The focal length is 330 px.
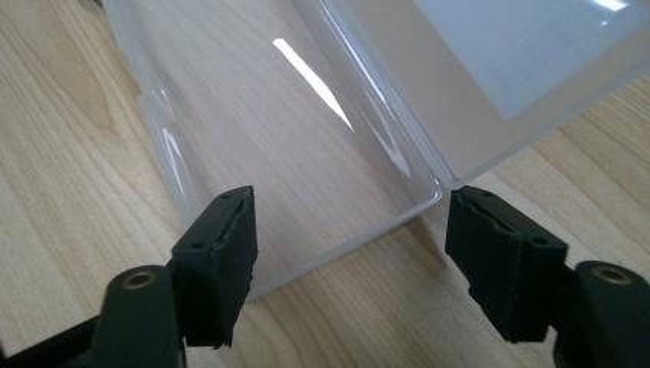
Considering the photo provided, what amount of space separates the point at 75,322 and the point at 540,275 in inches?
5.13

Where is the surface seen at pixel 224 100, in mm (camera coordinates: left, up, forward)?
(39, 33, 130)

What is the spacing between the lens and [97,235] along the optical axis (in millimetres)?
114

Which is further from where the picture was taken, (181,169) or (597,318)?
(181,169)

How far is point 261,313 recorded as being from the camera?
0.347ft

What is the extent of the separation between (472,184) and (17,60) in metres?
0.187

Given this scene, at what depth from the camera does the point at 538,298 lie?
0.214ft

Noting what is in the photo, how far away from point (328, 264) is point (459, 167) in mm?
59

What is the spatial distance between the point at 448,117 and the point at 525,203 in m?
0.041

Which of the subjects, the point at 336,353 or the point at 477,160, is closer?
the point at 336,353

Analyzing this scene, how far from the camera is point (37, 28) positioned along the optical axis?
5.57 inches

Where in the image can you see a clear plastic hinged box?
(307,131)

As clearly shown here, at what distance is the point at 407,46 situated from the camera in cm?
13.8

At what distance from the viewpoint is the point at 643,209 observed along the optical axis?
116mm

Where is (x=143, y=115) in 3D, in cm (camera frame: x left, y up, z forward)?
(7.0, 2.6, 12.9)

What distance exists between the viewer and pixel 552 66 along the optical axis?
13.5cm

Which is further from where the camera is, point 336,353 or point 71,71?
point 71,71

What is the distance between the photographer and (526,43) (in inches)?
5.46
